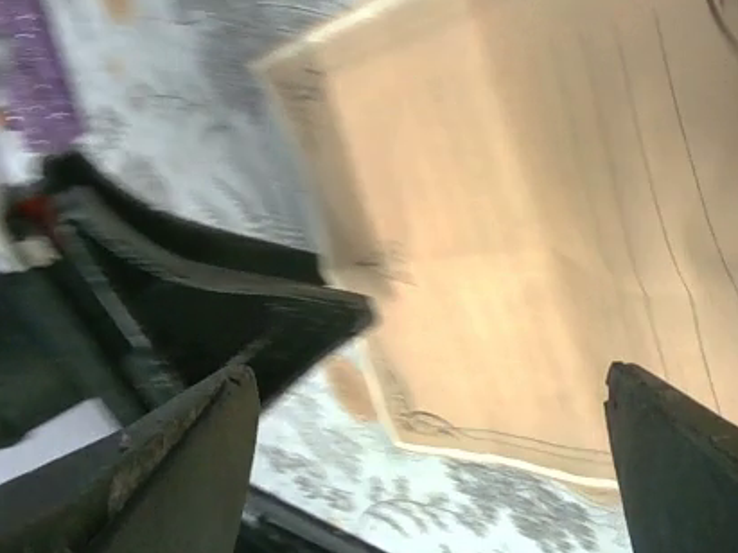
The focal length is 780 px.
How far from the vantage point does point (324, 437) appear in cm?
44.3

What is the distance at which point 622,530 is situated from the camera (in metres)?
0.276

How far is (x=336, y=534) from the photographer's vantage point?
49.6 cm

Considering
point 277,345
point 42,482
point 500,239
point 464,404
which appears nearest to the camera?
point 42,482

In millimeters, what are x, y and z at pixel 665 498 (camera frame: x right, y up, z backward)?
(43, -32, -109)

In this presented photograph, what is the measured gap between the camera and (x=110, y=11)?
0.421m

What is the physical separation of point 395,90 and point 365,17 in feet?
0.088

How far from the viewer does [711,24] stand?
17.4 cm

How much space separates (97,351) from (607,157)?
0.573ft

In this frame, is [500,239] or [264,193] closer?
[500,239]

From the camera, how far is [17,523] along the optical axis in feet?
0.253

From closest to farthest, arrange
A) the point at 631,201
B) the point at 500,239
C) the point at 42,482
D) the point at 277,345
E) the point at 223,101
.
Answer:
the point at 42,482, the point at 631,201, the point at 500,239, the point at 277,345, the point at 223,101

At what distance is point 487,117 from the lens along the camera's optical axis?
242 millimetres

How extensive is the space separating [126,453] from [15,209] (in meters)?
0.189

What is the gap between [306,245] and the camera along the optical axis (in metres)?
0.367

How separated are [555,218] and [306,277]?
14.0cm

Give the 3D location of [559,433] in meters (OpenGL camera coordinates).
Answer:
(0.071, -0.058, -0.281)

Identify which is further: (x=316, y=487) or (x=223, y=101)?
(x=316, y=487)

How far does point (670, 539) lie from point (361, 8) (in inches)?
8.27

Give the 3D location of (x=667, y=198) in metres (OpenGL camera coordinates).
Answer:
(0.080, 0.021, -0.203)

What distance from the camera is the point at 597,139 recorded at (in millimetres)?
213

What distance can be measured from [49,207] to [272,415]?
27.0cm

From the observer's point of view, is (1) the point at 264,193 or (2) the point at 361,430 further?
(2) the point at 361,430
